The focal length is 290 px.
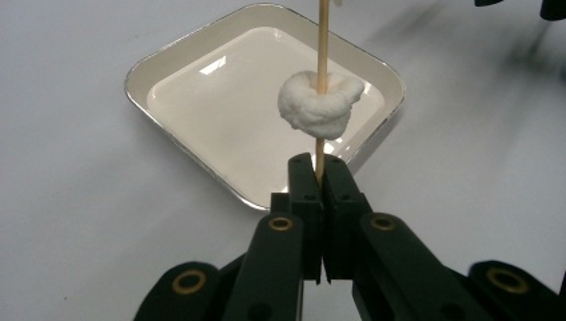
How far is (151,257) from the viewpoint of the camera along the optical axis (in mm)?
146

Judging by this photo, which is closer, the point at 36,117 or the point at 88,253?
the point at 88,253

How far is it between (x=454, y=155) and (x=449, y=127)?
2.5cm

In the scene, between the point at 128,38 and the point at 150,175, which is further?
the point at 128,38

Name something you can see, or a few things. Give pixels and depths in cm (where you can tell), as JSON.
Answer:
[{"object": "shallow white tray", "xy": [180, 56], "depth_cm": 21.2}, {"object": "marshmallow", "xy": [321, 103], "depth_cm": 6.3}, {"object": "skewer", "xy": [321, 66]}]

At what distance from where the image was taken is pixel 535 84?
9.69 inches

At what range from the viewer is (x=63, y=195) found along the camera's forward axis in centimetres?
15.9

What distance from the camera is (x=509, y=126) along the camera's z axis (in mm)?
217

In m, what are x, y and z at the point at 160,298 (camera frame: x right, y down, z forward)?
(-0.023, 0.025, 0.053)

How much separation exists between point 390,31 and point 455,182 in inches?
6.34

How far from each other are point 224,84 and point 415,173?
14.6cm

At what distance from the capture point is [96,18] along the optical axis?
244mm

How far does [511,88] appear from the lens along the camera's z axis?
24.1 cm

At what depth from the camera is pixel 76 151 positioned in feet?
0.572

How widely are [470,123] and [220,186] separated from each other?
7.37 inches

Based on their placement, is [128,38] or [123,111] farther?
[128,38]

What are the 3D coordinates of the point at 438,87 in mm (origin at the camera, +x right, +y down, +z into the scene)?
(126, -59, 234)

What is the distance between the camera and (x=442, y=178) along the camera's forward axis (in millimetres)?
187
